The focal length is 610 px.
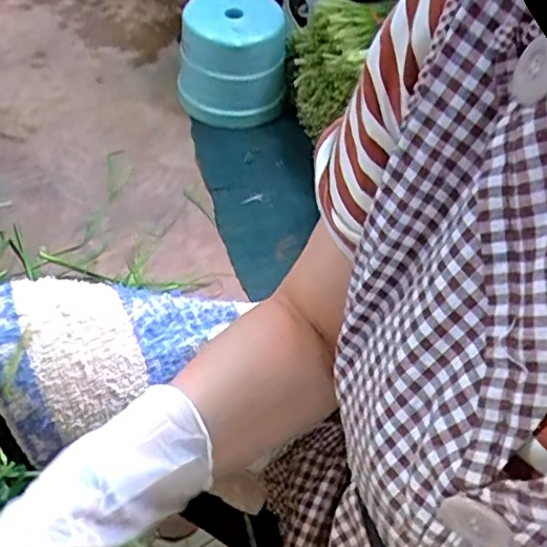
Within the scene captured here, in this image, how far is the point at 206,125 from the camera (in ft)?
4.372

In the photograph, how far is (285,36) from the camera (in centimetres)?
133.1

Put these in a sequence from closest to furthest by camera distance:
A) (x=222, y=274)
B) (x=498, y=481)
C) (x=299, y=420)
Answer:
(x=498, y=481) < (x=299, y=420) < (x=222, y=274)

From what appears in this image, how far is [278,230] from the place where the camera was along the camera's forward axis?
3.916ft

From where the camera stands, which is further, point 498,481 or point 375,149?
point 375,149

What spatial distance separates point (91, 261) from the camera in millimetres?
1116

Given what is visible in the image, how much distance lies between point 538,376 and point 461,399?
3.0 centimetres

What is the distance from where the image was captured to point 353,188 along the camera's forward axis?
1.049ft

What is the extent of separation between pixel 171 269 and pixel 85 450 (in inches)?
32.72

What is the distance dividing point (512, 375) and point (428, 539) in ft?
0.242

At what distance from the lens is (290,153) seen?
1.291 metres

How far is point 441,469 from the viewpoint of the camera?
23.1cm

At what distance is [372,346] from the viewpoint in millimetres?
292

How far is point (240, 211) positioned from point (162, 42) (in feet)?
2.187

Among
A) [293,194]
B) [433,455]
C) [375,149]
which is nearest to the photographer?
[433,455]

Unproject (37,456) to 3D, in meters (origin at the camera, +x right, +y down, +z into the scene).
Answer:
(-0.171, 0.132, 0.436)

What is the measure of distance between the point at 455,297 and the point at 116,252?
38.20 inches

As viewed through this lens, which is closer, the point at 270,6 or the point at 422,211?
the point at 422,211

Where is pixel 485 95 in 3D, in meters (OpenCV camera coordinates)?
(0.083, -0.070, 0.242)

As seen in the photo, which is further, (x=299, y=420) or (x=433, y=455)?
(x=299, y=420)

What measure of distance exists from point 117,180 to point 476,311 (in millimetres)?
1094

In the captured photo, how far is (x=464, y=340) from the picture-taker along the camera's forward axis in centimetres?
24.5

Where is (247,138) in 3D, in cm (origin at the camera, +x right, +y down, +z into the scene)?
(-5.7, -29.3, 132.9)
